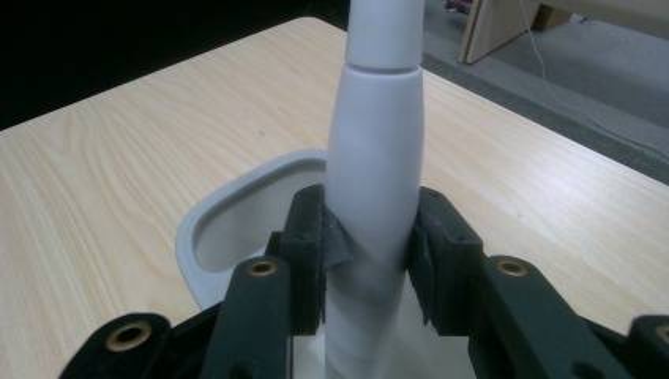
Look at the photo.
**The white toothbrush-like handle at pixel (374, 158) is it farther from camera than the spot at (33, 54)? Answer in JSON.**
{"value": false}

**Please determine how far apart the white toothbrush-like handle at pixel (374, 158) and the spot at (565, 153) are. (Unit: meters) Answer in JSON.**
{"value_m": 0.301}

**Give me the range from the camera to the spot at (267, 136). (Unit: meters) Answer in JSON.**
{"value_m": 0.325}

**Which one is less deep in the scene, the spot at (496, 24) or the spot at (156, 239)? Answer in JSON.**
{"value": "spot at (156, 239)"}

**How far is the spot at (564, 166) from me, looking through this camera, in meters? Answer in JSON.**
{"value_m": 0.295}

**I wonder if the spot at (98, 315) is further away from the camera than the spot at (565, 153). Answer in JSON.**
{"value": false}

